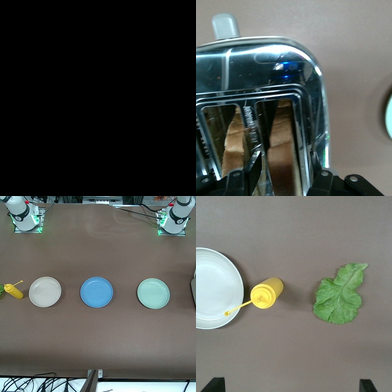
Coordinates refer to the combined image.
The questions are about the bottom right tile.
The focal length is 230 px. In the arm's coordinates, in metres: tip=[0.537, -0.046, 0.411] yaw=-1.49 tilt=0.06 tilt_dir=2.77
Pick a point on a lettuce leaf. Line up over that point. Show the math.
Lettuce leaf: at (340, 294)
Going straight down, the gripper lands at: (307, 297)
Offset right in the image ≈ 0.081 m
Offset up in the image ≈ 0.008 m
Image right, in the arm's axes = (cos(yaw), sin(yaw)) = (cos(-1.49), sin(-1.49)) = (0.081, -0.997)
Image up, in the arm's axes = (-sin(yaw), cos(yaw)) = (0.997, 0.081)
Move = offset right × image right + offset up × image up = 0.081 × (0.081, -0.997) + 0.008 × (0.997, 0.081) = (0.015, -0.080) m
Goal = tip + move = (0.537, -0.046) + (0.015, -0.080) = (0.552, -0.126) m
Length of the move = √(0.015² + (-0.080)²) = 0.081 m
Lined up before moving (within 0.02 m)? 0.081 ≥ 0.02, so no
